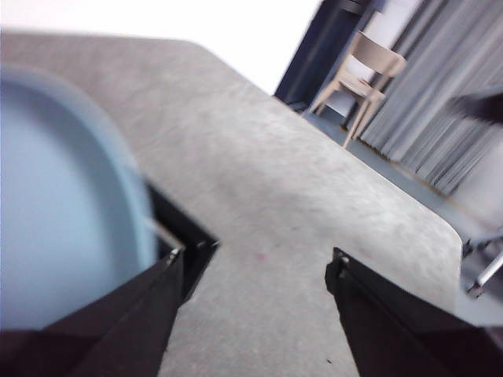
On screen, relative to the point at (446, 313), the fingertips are higher.
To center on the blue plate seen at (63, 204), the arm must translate left.
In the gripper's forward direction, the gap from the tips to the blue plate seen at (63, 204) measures 3.5 inches.
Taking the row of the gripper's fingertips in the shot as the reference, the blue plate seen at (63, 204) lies above it.
